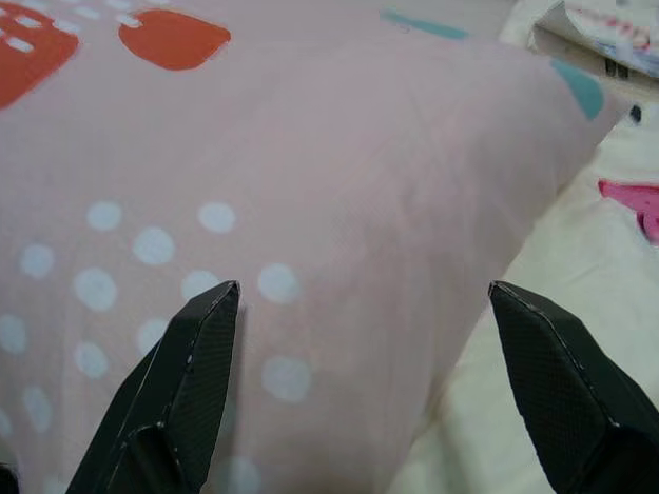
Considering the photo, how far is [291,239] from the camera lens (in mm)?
145

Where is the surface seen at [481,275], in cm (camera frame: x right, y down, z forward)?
(6.8, 1.3, 19.1)

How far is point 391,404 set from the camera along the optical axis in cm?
15.1

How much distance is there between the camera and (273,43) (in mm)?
200

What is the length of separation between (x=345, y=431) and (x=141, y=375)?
79 millimetres

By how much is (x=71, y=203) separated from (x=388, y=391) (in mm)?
129

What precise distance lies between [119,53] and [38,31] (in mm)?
50

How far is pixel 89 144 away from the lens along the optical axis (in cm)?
16.1

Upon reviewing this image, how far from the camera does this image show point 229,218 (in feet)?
0.477

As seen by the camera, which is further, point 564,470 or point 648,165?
point 648,165

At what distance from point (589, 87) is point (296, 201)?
0.219 meters

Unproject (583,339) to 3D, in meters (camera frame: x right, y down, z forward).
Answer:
(0.048, 0.018, 0.081)

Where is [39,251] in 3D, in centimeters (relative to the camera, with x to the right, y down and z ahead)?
(-9.8, 0.1, 14.3)

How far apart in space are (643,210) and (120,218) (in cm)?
32.3

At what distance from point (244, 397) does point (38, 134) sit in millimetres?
133

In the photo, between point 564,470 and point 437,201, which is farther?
point 437,201

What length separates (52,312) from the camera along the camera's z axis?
0.440 ft

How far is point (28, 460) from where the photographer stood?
129 millimetres

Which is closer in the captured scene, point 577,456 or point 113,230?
point 577,456

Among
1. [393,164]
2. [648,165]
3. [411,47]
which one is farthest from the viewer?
[648,165]

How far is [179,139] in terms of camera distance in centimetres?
16.1

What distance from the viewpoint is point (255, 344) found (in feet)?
0.426

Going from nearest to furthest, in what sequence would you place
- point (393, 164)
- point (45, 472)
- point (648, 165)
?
point (45, 472), point (393, 164), point (648, 165)
